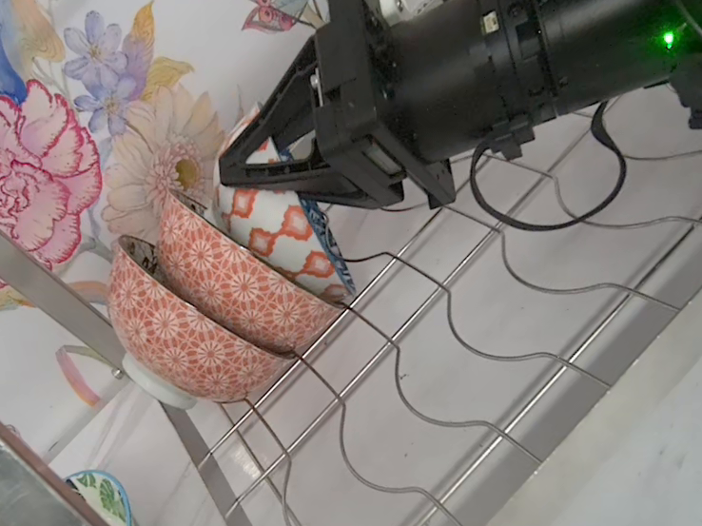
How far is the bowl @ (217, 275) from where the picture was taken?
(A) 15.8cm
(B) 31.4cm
B
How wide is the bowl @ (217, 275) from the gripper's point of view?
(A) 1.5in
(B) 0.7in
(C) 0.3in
A
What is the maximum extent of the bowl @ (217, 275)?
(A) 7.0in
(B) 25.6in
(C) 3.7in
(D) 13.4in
C
